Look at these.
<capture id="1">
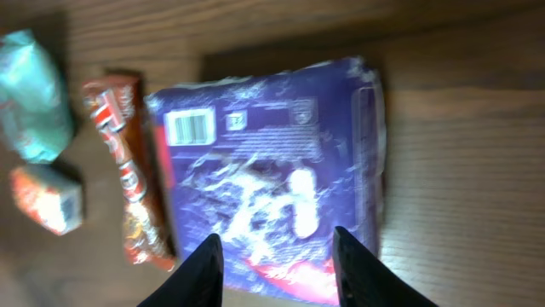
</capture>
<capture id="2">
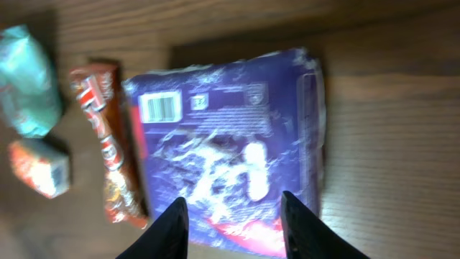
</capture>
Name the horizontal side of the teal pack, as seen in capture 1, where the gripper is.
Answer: right
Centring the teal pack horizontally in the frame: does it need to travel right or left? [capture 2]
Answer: right
